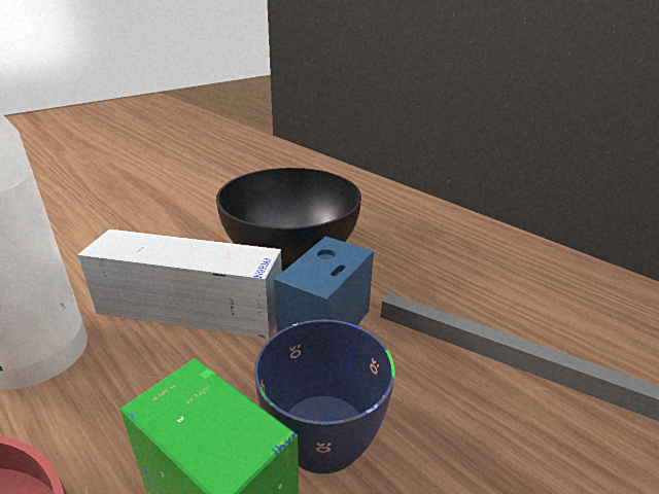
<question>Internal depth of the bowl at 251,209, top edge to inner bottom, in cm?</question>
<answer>Approximately 5.0cm</answer>
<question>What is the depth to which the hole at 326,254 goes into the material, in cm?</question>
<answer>Approximately 0.4cm</answer>
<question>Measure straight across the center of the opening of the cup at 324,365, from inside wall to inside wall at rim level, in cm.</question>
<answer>Approximately 6.2cm</answer>
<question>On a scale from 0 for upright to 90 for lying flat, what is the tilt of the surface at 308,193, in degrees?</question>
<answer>Approximately 20°</answer>
